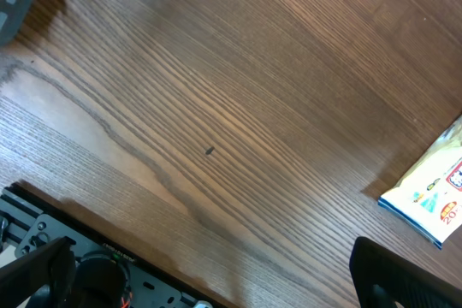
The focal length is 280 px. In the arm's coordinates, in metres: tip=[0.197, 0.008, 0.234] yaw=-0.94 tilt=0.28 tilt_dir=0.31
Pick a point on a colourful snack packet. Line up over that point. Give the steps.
Colourful snack packet: at (437, 195)
Where the gripper would land: (193, 143)
Error right in the image ≈ 0.332 m
Error up in the image ≈ -0.071 m
Image right, in the arm's axes = (cos(yaw), sin(yaw)) = (cos(-0.94), sin(-0.94)) = (0.590, -0.808)
Image up, in the arm's axes = (-sin(yaw), cos(yaw)) = (0.808, 0.590)
Move = error right · image right + error up · image up = 0.332 · (0.590, -0.808) + (-0.071) · (0.808, 0.590) = (0.139, -0.310) m
Goal = tip + move = (0.197, 0.008) + (0.139, -0.310) = (0.336, -0.302) m
Length of the move = √(0.139² + (-0.310)²) = 0.340 m
Lined up already (within 0.02 m)? 0.340 ≥ 0.02, so no
